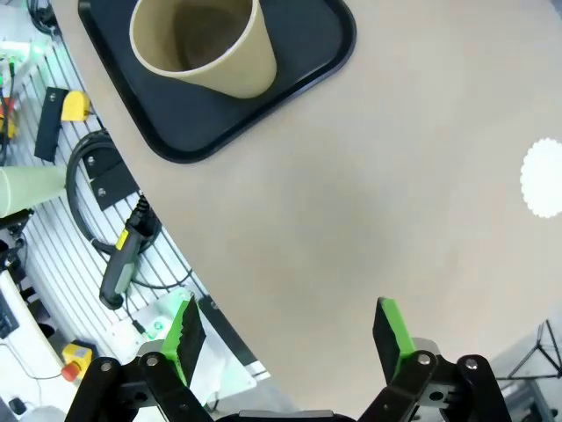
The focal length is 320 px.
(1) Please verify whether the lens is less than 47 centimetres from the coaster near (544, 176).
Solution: Yes
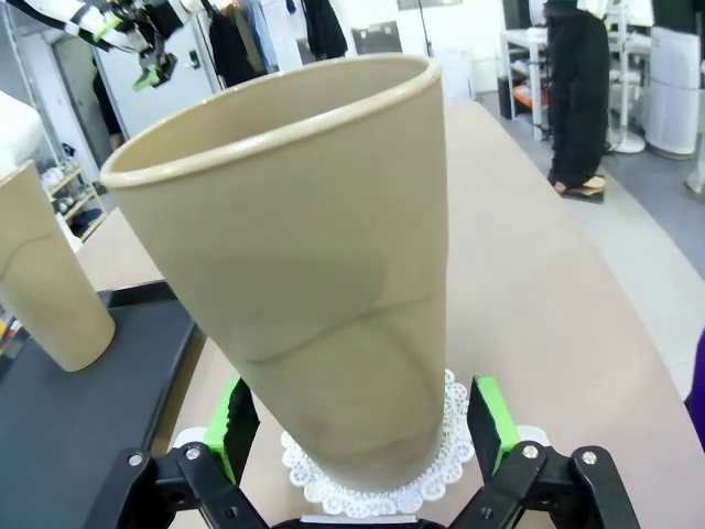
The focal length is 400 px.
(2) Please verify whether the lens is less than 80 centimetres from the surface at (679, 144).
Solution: No
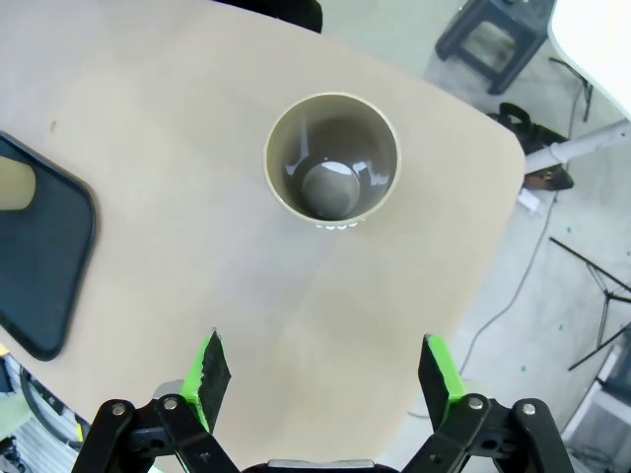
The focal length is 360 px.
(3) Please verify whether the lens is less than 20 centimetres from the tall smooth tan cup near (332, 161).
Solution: No
